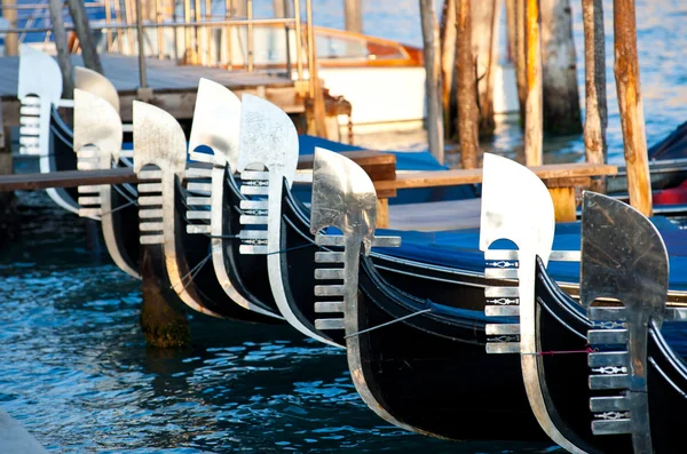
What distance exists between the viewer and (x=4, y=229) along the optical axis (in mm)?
17463

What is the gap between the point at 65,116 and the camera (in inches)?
650

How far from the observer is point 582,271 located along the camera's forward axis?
6.04m

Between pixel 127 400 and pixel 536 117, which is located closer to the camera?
pixel 127 400

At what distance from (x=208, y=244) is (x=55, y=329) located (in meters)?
1.58

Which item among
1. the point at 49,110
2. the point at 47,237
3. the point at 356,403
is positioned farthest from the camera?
the point at 47,237

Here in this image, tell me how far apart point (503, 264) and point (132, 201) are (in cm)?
620

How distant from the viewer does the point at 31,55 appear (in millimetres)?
14925

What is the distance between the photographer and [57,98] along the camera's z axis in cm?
1491

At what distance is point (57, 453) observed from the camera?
9.09 meters

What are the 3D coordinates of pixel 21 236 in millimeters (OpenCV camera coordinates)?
(-2702, 77, 18278)

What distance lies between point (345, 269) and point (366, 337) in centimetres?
35

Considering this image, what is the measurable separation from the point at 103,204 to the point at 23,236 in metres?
5.21

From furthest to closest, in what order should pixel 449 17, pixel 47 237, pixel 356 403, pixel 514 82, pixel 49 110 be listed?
pixel 514 82
pixel 449 17
pixel 47 237
pixel 49 110
pixel 356 403

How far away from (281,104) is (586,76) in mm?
4206

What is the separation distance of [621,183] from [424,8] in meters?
4.16

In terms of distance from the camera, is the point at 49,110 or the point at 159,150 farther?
the point at 49,110

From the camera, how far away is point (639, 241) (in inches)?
232

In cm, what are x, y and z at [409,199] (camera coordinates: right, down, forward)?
(46, -19, 1515)

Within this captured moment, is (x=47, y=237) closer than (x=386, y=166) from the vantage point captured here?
No

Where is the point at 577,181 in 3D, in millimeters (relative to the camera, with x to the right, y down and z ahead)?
(1336, -261, 12446)

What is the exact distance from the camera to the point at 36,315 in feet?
44.7

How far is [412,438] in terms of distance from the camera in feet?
30.2
